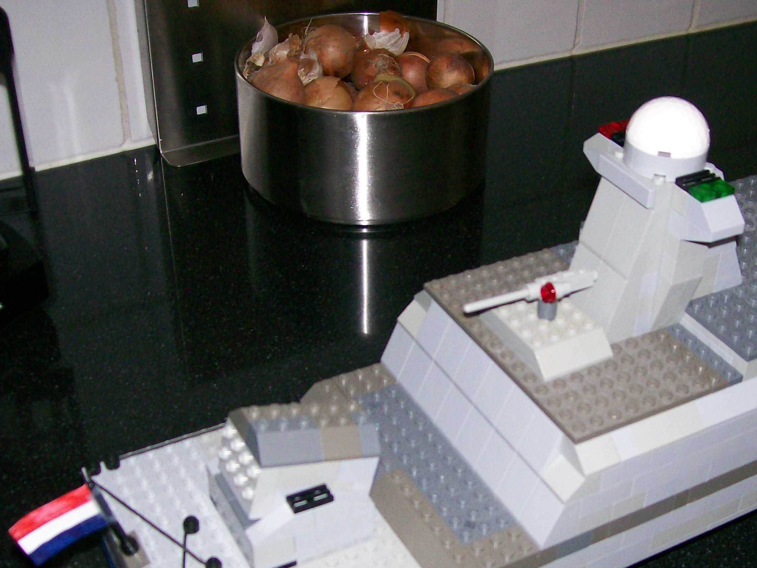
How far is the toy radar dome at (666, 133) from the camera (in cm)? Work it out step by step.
Edge pixels: (624, 140), (709, 139)
True span ~ 3.2 cm
Apparent span = sqrt((709 - 624)**2 + (140 - 139)**2) = 85 px
Focal length ~ 1110 px
Depth = focal length * true span / apparent span = 1110 * 3.2 / 85 = 41.8 cm
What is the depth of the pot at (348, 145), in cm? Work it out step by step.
Edge pixels: (238, 119), (489, 119)
True span ~ 15.5 cm
Apparent span = 489 - 238 = 251 px
Depth = focal length * true span / apparent span = 1110 * 15.5 / 251 = 68.5 cm
